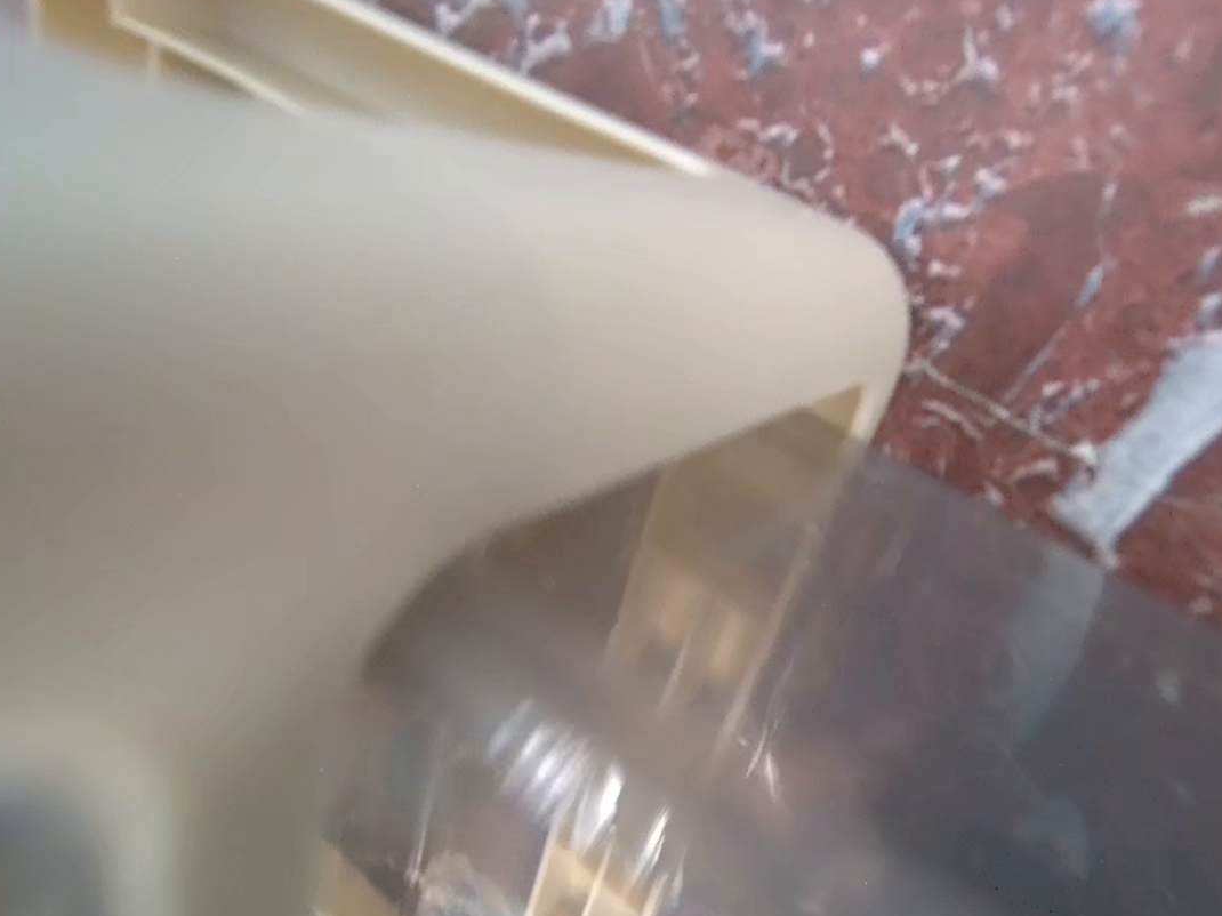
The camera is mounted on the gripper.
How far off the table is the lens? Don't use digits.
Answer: Ninety-eight millimetres.
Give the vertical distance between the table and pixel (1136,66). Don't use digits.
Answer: Zero millimetres.
